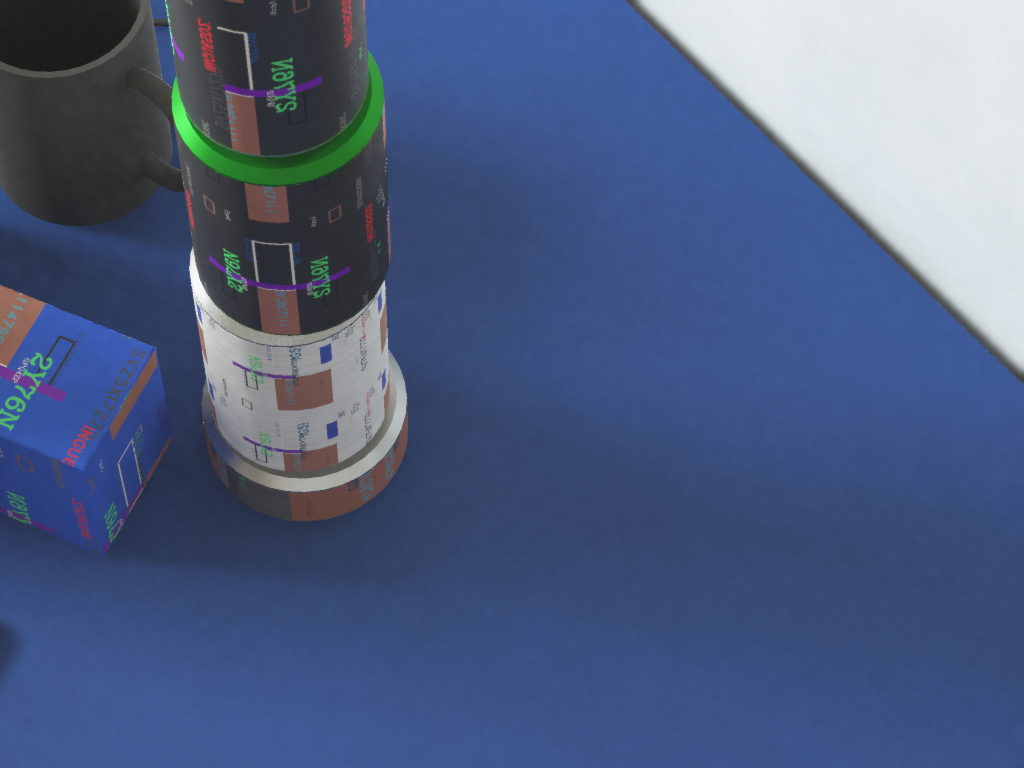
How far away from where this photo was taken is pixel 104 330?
46.13 inches

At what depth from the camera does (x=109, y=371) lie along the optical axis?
1.162 meters

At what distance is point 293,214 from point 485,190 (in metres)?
0.291

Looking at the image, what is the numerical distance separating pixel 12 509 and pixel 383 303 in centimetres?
19.4

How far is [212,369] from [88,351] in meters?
0.057

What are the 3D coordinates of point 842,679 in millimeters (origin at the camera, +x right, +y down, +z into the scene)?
(134, 120, 1185)

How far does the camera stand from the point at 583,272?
1279 millimetres

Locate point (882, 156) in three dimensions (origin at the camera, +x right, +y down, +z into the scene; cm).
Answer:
(16.0, -9.8, 125.7)

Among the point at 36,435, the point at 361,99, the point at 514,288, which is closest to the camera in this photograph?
the point at 361,99

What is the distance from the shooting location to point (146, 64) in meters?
1.226

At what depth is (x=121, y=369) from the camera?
1.163m

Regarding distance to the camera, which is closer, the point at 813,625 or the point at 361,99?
the point at 361,99

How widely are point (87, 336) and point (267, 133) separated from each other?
21.7cm

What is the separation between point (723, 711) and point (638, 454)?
0.122 m

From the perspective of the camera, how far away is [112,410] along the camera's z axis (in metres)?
1.154

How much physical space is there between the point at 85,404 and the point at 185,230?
15.5 cm

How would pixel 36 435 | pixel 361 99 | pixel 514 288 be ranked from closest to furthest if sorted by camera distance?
pixel 361 99 < pixel 36 435 < pixel 514 288

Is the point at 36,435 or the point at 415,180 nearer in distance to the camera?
the point at 36,435

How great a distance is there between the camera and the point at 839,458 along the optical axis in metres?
1.235

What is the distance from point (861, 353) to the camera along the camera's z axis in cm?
126.1

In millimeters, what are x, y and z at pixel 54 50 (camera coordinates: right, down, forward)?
(-204, -148, 1300)

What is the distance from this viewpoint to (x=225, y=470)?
1.204 m

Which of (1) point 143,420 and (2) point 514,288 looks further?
(2) point 514,288
